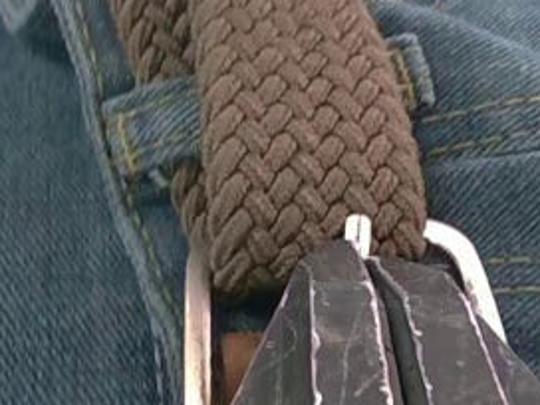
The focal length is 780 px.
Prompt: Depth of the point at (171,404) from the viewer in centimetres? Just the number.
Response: 10.5

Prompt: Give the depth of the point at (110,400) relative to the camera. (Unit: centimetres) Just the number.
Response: 10.6

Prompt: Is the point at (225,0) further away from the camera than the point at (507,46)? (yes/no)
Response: No

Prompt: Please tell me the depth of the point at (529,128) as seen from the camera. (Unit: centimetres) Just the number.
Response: 12.6

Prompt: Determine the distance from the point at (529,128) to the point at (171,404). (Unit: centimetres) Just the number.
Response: 7.1

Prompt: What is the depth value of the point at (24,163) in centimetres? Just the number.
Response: 12.9

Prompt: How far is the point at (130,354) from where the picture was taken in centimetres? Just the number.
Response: 10.9

